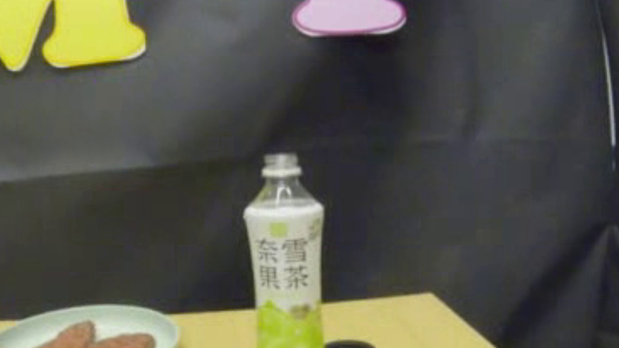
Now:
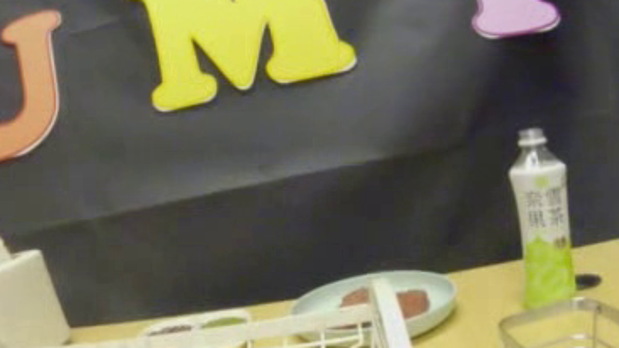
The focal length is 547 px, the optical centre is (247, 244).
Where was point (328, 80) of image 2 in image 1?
[110, 68]
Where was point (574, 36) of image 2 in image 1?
[421, 45]
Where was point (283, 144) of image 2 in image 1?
[47, 138]
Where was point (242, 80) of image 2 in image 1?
[15, 60]
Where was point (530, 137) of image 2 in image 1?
[279, 166]
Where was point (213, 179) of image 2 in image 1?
out of view
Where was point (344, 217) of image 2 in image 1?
[93, 230]
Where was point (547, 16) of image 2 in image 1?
[388, 16]
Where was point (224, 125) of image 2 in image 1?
out of view
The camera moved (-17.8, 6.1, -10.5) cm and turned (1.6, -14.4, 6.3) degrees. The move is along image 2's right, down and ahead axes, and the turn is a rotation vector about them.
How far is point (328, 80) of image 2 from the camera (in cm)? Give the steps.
Match in image 1: (110, 68)
Lens distortion: too large to triangulate
Estimated depth ≈ 83.1 cm
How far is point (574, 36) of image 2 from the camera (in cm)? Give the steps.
Match in image 1: (421, 45)
Lens distortion: too large to triangulate
Estimated depth ≈ 73.4 cm
